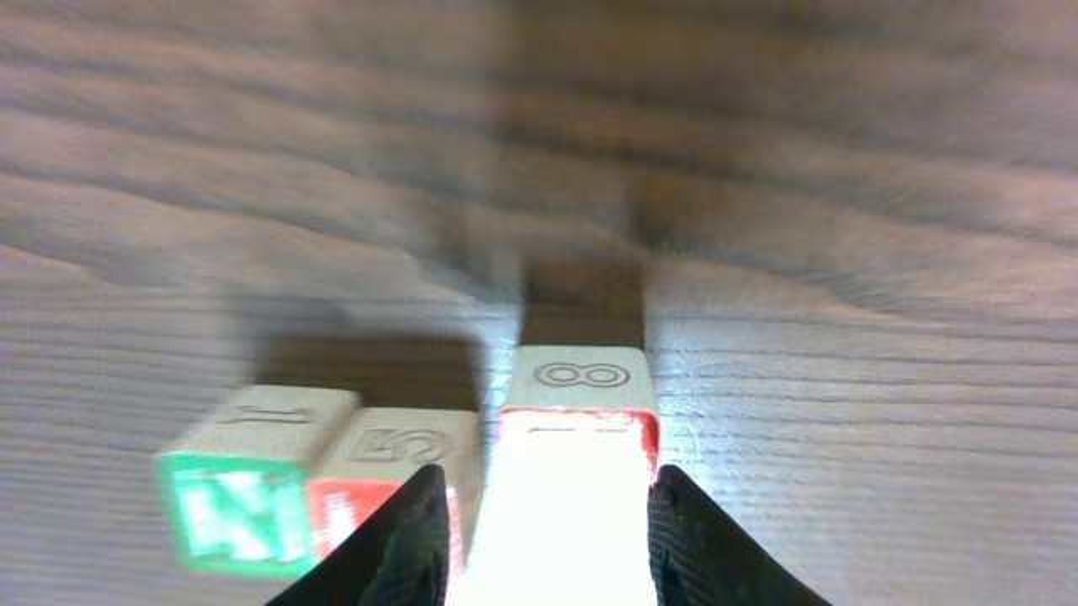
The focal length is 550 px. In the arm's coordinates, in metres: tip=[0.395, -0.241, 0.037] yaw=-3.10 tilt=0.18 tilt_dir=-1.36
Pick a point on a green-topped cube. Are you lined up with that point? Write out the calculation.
Green-topped cube: at (233, 468)
Where the gripper would land: (539, 472)
Error right in the image ≈ -0.061 m
Error up in the image ≈ -0.004 m
Image right, in the arm's axes = (cos(yaw), sin(yaw)) = (cos(-3.10), sin(-3.10)) = (-0.999, -0.042)
Image up, in the arm's axes = (-sin(yaw), cos(yaw)) = (0.042, -0.999)
Move = error right · image right + error up · image up = -0.061 · (-0.999, -0.042) + (-0.004) · (0.042, -0.999) = (0.061, 0.007) m
New position = tip + move = (0.395, -0.241) + (0.061, 0.007) = (0.456, -0.234) m
Distance to move = √(0.061² + 0.007²) = 0.061 m
Lined up (within 0.02 m)? 0.061 ≥ 0.02, so no
